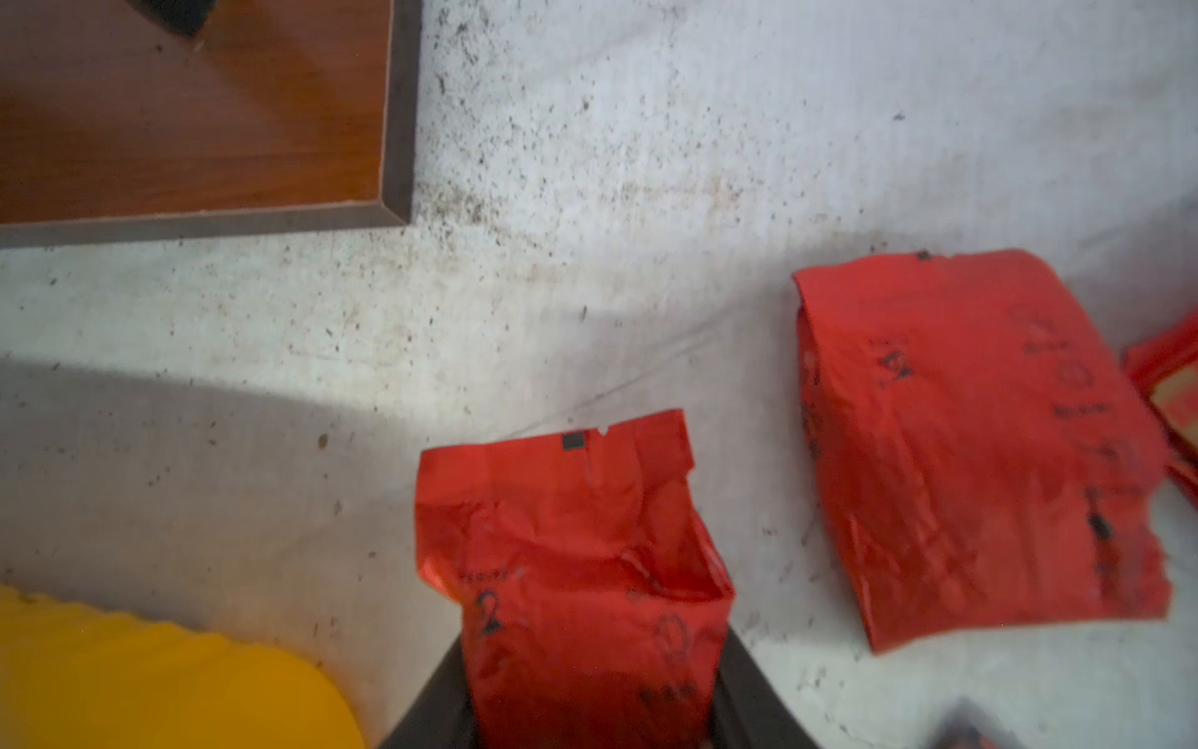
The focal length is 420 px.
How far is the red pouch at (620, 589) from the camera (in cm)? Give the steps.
True span ≈ 4.3 cm
Edges: (462, 615), (726, 572)
Apparent span = √((726 − 462)² + (615 − 572)²) = 267 px
Distance = focal length × true span ÷ apparent span = 420 × 4.3 ÷ 267 = 6.8 cm
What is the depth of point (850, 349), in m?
0.098
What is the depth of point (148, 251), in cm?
15.1
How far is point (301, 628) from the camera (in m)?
0.127
